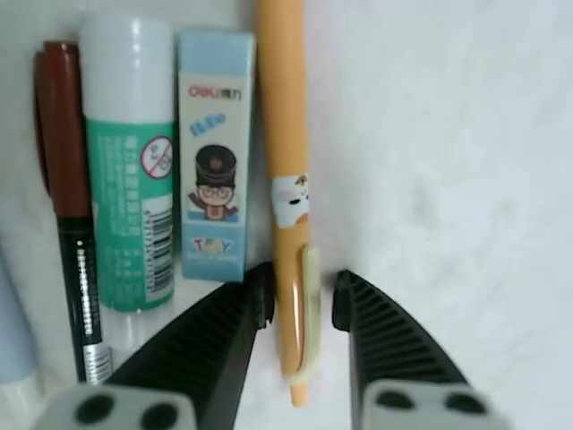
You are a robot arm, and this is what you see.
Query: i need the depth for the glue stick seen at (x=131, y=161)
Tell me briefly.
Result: 0.104 m, roughly.
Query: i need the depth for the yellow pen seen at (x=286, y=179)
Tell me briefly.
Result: 0.118 m, roughly.
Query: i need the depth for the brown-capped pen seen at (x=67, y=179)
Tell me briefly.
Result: 0.110 m, roughly.
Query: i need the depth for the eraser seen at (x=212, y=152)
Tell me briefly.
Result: 0.107 m, roughly.
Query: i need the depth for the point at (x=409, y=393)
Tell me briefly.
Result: 0.075 m, roughly.
